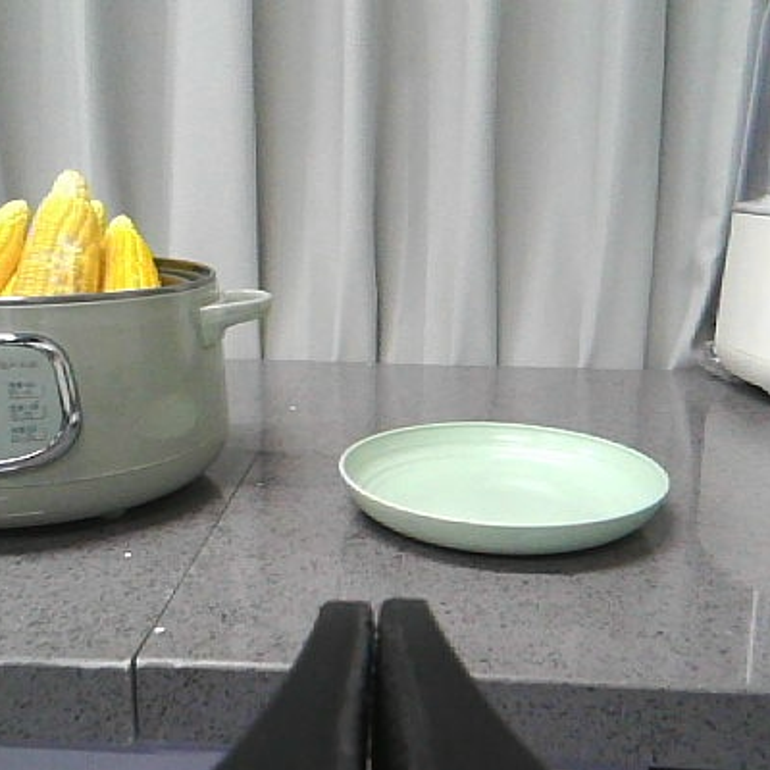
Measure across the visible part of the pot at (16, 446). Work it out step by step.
True size ≈ 12.2 cm
Edges: (16, 299), (16, 526)
Size in pixels = 526 − 299 = 227 px
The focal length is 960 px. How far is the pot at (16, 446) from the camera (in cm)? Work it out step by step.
Distance = focal length × true size / size in pixels = 960 × 12.2 / 227 = 51.6 cm
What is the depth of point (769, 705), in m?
0.400
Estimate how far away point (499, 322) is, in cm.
101.6
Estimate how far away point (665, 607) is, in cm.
46.8
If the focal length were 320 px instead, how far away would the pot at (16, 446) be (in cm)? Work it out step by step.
Distance = focal length × true size / size in pixels = 320 × 12.2 / 227 = 17.2 cm
